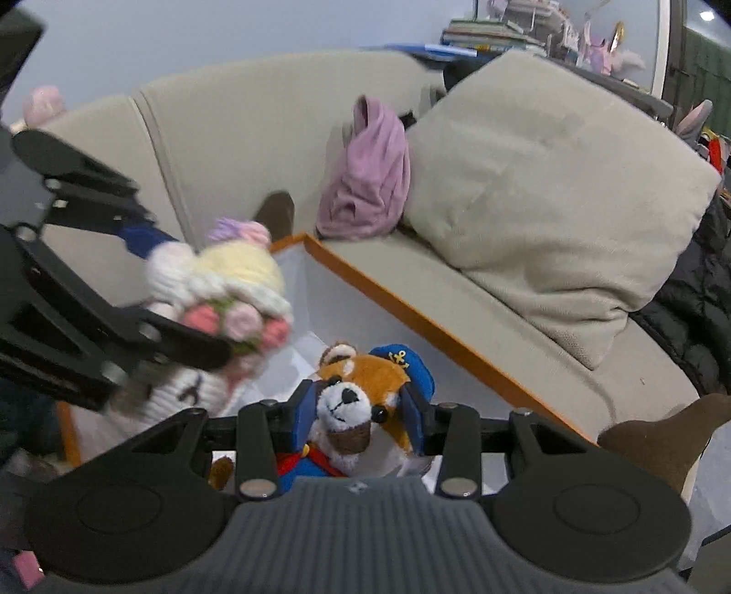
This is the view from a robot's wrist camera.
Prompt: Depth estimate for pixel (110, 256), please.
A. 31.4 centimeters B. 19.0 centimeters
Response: A

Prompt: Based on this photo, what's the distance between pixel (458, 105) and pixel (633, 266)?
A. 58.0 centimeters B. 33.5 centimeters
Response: B

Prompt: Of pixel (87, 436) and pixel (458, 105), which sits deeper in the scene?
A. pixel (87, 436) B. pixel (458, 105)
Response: B

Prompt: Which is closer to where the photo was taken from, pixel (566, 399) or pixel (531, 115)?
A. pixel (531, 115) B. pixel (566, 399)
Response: B

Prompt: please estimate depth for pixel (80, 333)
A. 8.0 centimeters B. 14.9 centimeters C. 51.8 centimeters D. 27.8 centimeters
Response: A

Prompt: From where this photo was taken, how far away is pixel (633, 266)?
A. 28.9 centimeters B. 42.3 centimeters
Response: A

